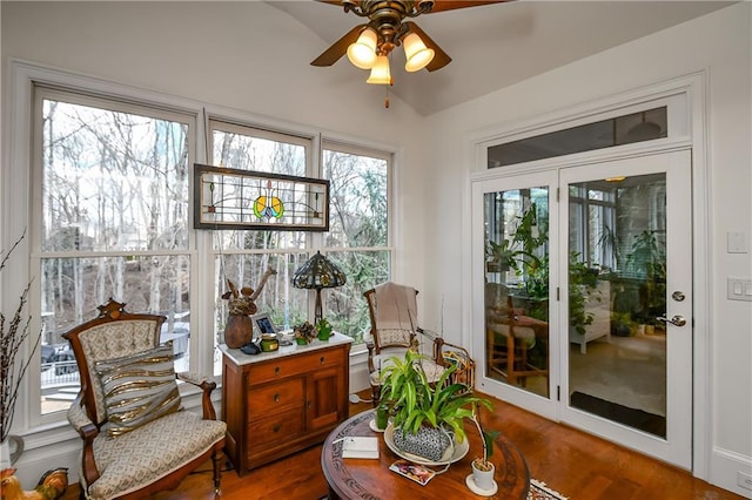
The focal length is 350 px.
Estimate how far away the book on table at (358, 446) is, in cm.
164.3
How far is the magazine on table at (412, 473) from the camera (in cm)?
149.2
